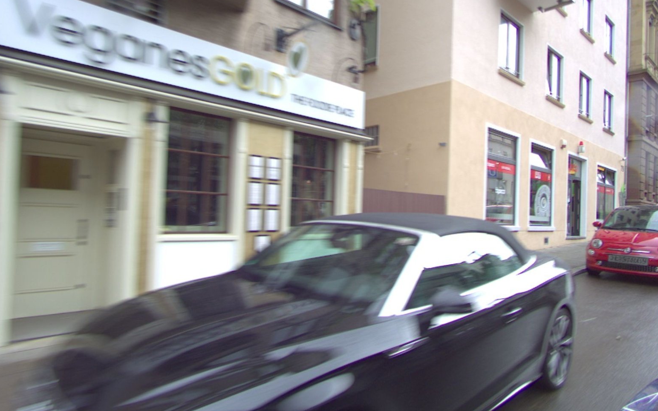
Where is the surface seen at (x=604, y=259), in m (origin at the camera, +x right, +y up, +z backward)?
(5.52, -1.05, -9.00)

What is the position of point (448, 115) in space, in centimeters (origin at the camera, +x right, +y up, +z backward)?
(265, 194, -961)

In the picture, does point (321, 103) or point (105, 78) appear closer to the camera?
point (105, 78)

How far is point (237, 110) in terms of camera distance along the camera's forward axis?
5479 mm

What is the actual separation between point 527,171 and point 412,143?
431cm

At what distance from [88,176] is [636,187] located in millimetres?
25552

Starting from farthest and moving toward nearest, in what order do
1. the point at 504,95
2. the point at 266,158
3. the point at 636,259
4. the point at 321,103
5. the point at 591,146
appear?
the point at 591,146
the point at 504,95
the point at 636,259
the point at 321,103
the point at 266,158

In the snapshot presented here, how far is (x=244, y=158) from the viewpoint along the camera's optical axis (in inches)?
225

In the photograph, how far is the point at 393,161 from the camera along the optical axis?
10695 mm

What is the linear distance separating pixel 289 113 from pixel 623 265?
287 inches

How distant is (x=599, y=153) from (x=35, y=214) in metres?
18.6

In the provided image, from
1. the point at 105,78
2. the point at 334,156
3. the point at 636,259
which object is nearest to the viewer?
the point at 105,78

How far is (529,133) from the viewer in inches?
496

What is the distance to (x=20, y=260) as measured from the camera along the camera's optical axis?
465 centimetres

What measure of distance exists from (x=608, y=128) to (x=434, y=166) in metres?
12.3

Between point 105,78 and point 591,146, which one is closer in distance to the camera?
point 105,78

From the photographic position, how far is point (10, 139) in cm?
383

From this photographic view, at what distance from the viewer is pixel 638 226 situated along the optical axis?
9176mm

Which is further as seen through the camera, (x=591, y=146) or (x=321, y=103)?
(x=591, y=146)

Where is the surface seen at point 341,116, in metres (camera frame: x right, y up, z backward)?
(0.19, 1.40, -6.98)

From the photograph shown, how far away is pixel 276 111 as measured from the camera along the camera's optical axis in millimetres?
6015

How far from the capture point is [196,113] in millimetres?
5356

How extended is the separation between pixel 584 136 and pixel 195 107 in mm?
15281
